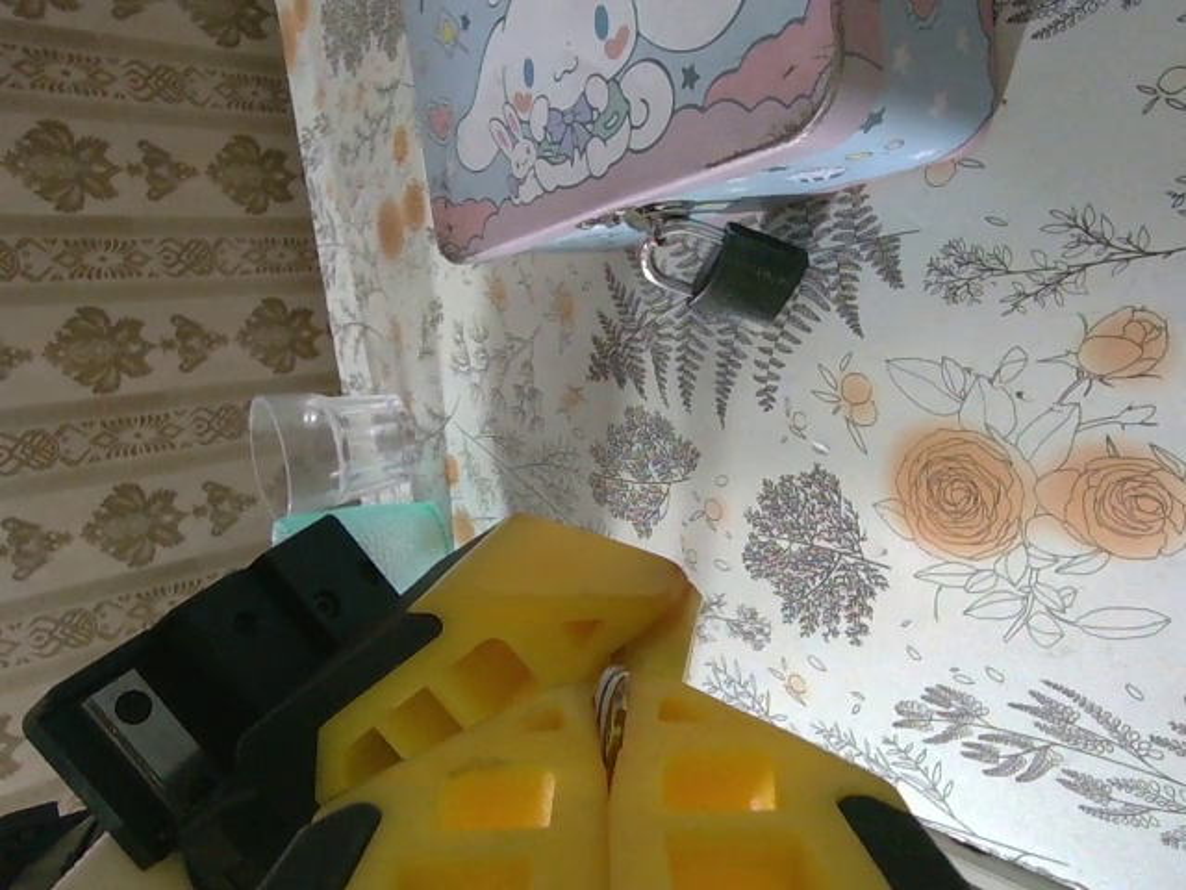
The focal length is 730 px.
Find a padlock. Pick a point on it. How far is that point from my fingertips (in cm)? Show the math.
Where the fingertips would meet: pixel (607, 720), depth: about 9.3 cm
Padlock: pixel (751, 273), depth: about 22.7 cm
Ahead = object depth - fingertip depth = 22.7 - 9.3 = 13.4 cm
Right of the fingertips: about 4.7 cm
Down from the fingertips: about -8.9 cm
Distance = sqrt(ahead^2 + right^2 + down^2) = sqrt(13.4^2 + 4.7^2 + (-8.9)^2) = 16.8 cm
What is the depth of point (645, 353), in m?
0.303
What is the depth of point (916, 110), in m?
0.161
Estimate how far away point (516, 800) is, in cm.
7.3
